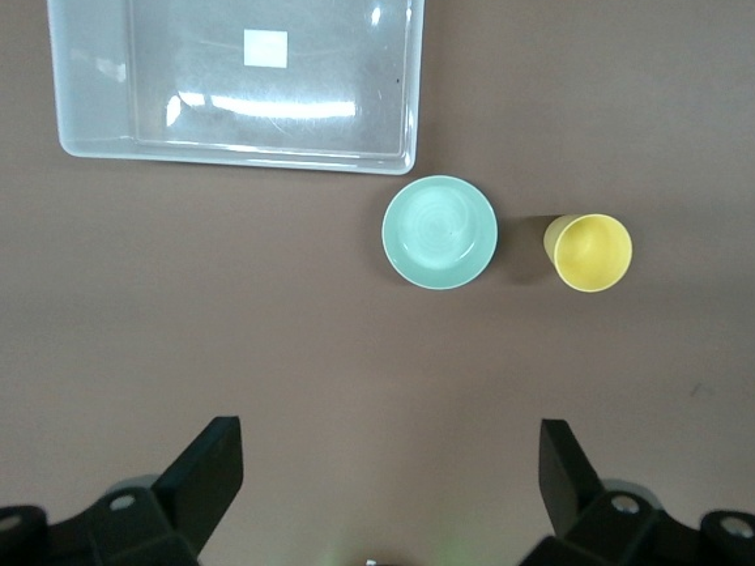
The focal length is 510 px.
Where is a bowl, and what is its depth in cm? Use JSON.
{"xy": [440, 232], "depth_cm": 56.9}
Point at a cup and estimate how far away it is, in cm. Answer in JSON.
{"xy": [589, 252], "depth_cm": 54.3}
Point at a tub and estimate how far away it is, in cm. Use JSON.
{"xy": [157, 96], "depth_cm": 53.7}
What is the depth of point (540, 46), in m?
0.53
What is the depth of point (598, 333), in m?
0.60
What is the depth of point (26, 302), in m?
0.58
